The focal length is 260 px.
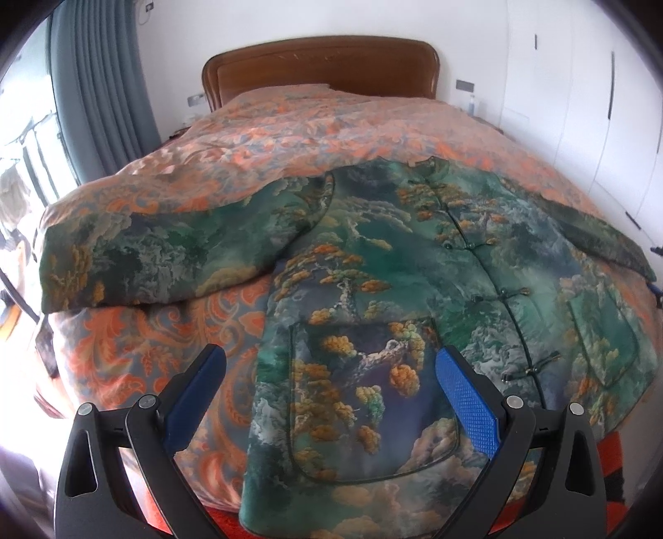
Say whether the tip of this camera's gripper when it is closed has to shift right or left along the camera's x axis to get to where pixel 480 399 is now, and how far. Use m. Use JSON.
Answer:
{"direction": "right", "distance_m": 0.052}

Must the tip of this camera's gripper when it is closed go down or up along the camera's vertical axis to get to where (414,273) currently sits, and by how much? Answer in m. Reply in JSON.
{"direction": "up", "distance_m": 0.036}

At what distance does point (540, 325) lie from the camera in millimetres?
202

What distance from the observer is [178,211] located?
380mm

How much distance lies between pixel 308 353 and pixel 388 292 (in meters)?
0.10

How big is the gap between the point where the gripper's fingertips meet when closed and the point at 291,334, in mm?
105

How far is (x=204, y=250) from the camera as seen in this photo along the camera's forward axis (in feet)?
1.04

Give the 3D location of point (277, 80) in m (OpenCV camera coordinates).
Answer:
(-0.376, -1.425, 1.452)

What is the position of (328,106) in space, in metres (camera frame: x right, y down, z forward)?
(-0.003, -0.941, 1.211)

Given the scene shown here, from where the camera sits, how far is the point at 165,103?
1536 mm

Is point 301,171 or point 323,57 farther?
point 323,57

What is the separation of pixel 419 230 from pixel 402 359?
0.650 feet

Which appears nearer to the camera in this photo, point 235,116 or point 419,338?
point 419,338

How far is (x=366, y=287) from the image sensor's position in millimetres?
258

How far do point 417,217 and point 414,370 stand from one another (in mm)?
240

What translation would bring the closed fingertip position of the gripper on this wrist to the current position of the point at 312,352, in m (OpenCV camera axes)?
(-0.014, 0.033, 0.084)

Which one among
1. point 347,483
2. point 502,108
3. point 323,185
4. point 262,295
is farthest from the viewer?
point 502,108

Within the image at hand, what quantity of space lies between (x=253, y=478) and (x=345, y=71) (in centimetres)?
211.3

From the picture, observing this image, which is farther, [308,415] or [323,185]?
[323,185]

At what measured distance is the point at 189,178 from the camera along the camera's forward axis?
1.802 ft

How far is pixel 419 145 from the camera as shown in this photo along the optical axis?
632mm

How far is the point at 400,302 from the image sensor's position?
0.24m

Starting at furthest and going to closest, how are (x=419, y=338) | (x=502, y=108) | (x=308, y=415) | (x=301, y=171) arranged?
1. (x=502, y=108)
2. (x=301, y=171)
3. (x=419, y=338)
4. (x=308, y=415)

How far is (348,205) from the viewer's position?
0.37 meters

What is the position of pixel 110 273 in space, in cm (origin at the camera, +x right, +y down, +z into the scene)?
(-25.6, -0.2, 21.8)

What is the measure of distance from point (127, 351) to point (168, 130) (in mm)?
2447

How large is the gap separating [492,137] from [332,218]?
3.210ft
